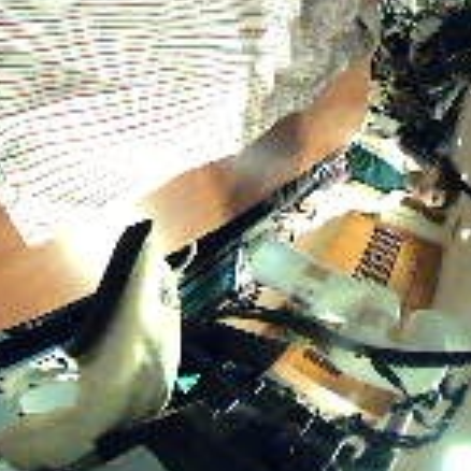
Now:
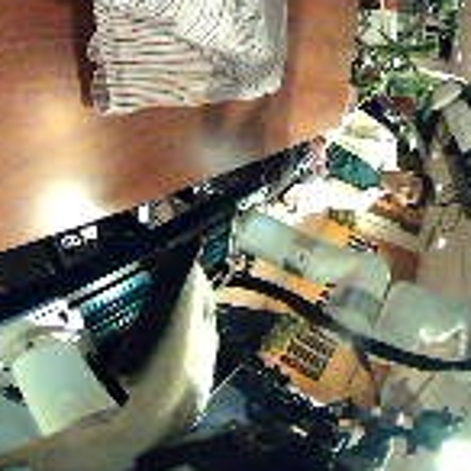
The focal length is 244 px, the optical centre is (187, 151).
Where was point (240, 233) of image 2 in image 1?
[247, 263]
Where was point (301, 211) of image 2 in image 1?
[321, 215]
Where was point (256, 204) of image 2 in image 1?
[266, 230]
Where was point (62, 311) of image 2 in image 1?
[61, 357]
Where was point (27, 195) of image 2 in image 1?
out of view
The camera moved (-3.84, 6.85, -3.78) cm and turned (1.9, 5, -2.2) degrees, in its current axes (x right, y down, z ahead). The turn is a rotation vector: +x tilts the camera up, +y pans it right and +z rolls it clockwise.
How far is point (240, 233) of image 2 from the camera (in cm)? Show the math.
Same point in image 1: (247, 263)
Lens distortion: too large to triangulate
Estimated depth ≈ 49.2 cm
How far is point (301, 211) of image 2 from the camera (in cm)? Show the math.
Same point in image 1: (321, 215)
Lens distortion: too large to triangulate
Estimated depth ≈ 110.8 cm
